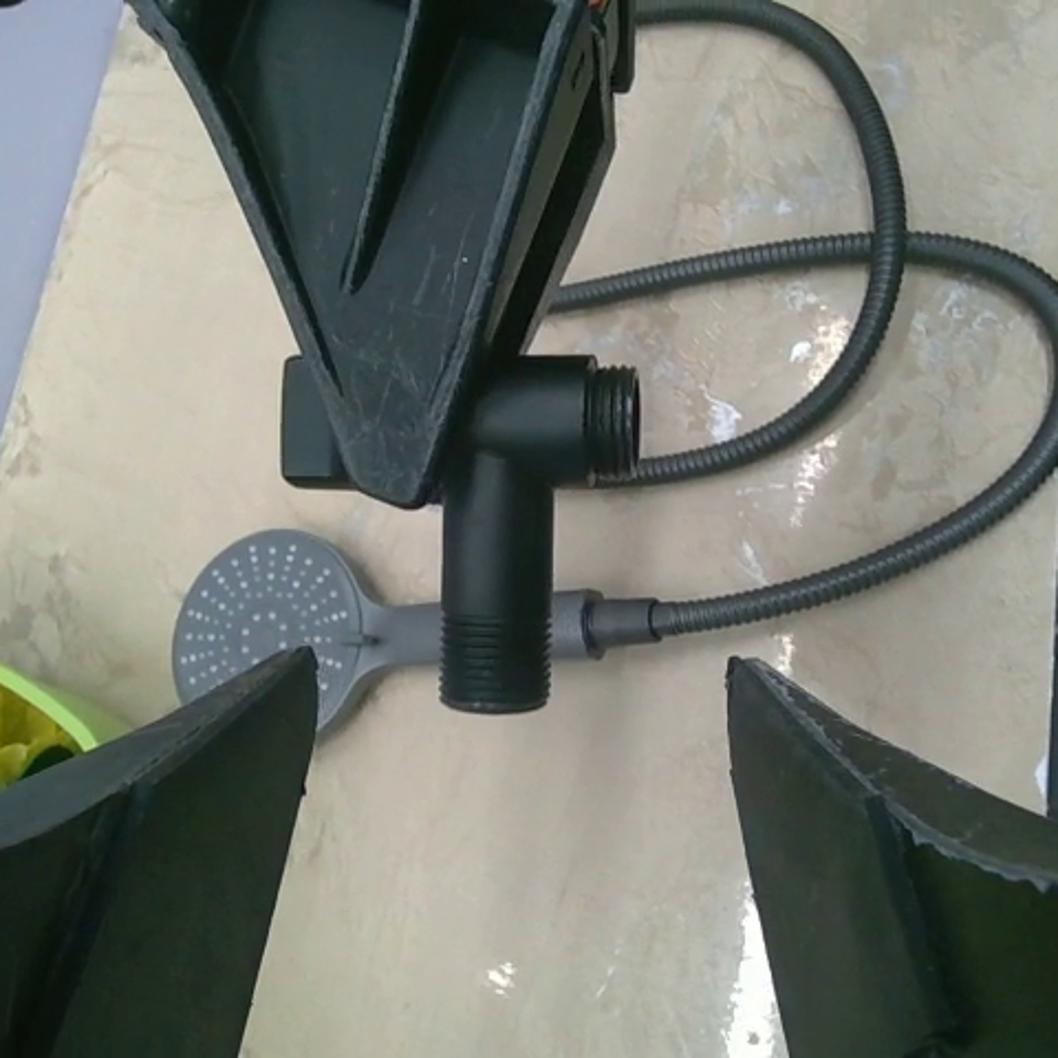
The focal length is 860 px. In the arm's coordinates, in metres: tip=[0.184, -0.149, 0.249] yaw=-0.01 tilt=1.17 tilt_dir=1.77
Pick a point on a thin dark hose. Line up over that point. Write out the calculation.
Thin dark hose: at (1015, 274)
Where the gripper would land: (517, 677)
Offset right in the picture ≈ 0.105 m
Offset up in the picture ≈ 0.182 m
Picture right, in the arm's axes = (cos(yaw), sin(yaw)) = (cos(-0.01), sin(-0.01)) = (1.000, -0.010)
Picture up, in the arm's axes = (-sin(yaw), cos(yaw)) = (0.010, 1.000)
Move = offset right * picture right + offset up * picture up = 0.105 * (1.000, -0.010) + 0.182 * (0.010, 1.000) = (0.107, 0.181) m
Target = tip + move = (0.184, -0.149) + (0.107, 0.181) = (0.291, 0.032) m
Distance to move = sqrt(0.107^2 + 0.181^2) = 0.210 m
Lined up before the move (within 0.02 m)? 0.210 >= 0.02, so no
